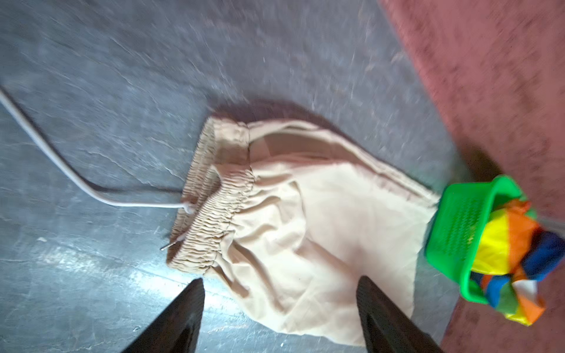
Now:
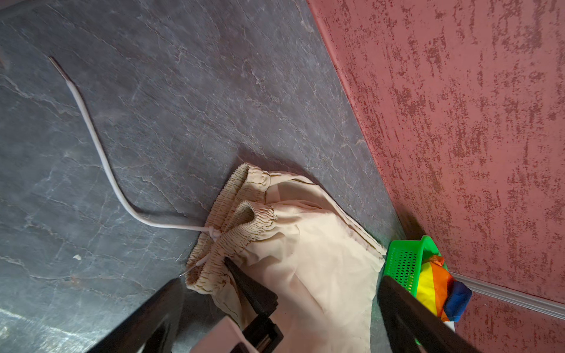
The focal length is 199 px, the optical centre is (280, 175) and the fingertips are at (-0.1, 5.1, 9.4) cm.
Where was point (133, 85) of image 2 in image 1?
[36, 34]
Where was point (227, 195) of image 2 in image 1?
[199, 157]
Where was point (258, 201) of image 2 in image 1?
[236, 162]
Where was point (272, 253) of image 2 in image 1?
[266, 221]
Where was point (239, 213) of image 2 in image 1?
[210, 179]
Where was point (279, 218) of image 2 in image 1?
[263, 179]
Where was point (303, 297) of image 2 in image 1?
[318, 261]
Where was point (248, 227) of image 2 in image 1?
[219, 198]
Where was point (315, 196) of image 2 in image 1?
[324, 143]
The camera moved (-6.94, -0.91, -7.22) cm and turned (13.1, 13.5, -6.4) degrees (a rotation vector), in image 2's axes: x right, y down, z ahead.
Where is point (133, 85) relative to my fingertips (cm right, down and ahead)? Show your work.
In image 1: (36, 34)
Lens distortion: small
With the camera's turn undone = (36, 34) rotated by (-13.1, -13.5, 6.4) degrees = (-42, 24)
Shift in x = -42 - 133 = -175 px
Pixels from centre = -42 - 280 = -322 px
Depth = (focal length * move right - pixels from centre * move ahead) / shift = (199 * (-6.94) - (-322) * (-7.22)) / (-175) = (-1381.06 - 2324.84) / (-175) = -3705.9 / (-175) = 21.2 cm
Right of the camera ≈ -15.7 cm
Down from the camera ≈ -8.9 cm
Offset = (right, down, depth) - fingertips = (-15.7, -8.9, 21.2) - (-0.1, 5.1, 9.4) = (-15.6, -14.0, 11.8) cm
Would the fingertips close on that exact spot? no
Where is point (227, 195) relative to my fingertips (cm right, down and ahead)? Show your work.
In image 1: (199, 157)
Lens distortion: small
With the camera's turn undone = (199, 157) rotated by (-13.1, -13.5, 6.4) degrees = (138, 190)
Shift in x = 138 - 227 = -89 px
Pixels from centre = 138 - 280 = -142 px
Depth = (focal length * move right - pixels from centre * move ahead) / shift = (199 * (-6.94) - (-142) * (-7.22)) / (-89) = (-1381.06 - 1025.24) / (-89) = -2406.3 / (-89) = 27.0 cm
Right of the camera = (x - centre x) * depth / focal length = (227 - 280) * 27.0 / 199 = -7.2 cm
Down from the camera = (y - centre y) * depth / focal length = (195 - 175) * 27.0 / 199 = 2.7 cm
Offset = (right, down, depth) - fingertips = (-7.2, 2.7, 27.0) - (-0.1, 5.1, 9.4) = (-7.1, -2.4, 17.6) cm
Would the fingertips close on that exact spot? no
